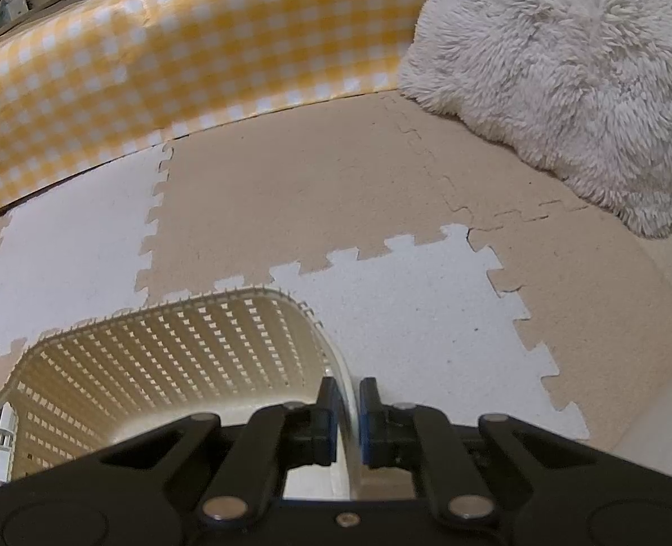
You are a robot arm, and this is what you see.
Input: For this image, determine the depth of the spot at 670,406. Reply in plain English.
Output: The distance from the camera to the spot at 670,406 is 0.161 meters.
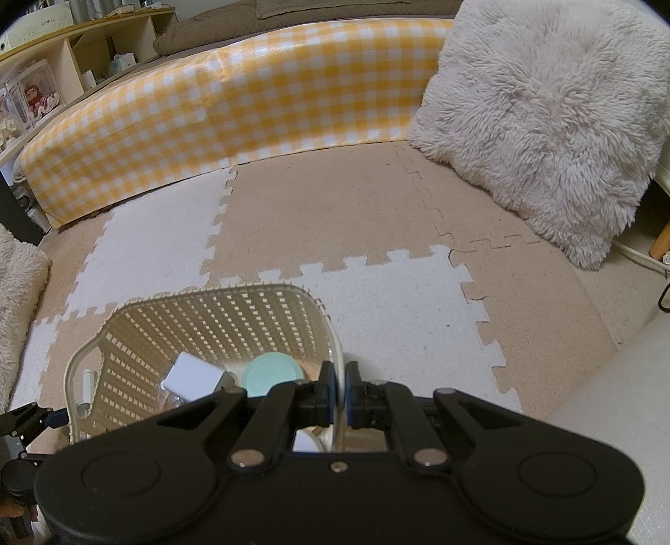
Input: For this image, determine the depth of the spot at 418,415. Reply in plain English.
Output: The distance from the camera to the spot at 418,415 is 0.072 meters.
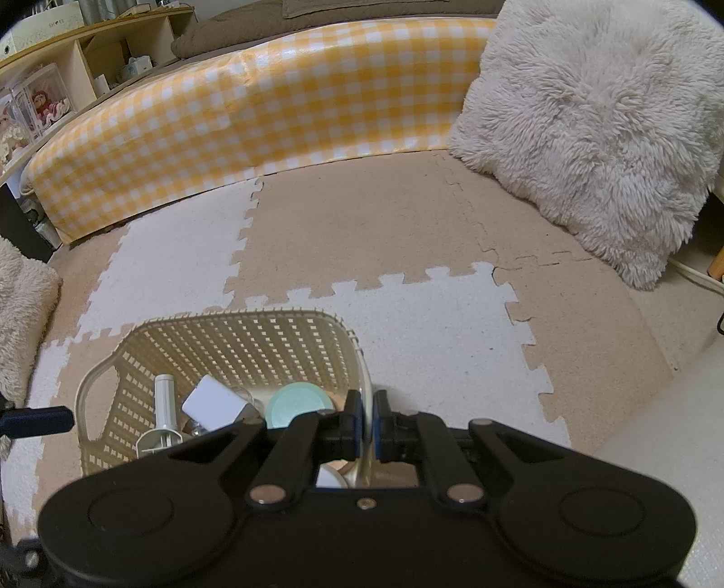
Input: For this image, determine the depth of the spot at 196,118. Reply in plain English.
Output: The distance from the camera to the spot at 196,118 is 0.395 meters.
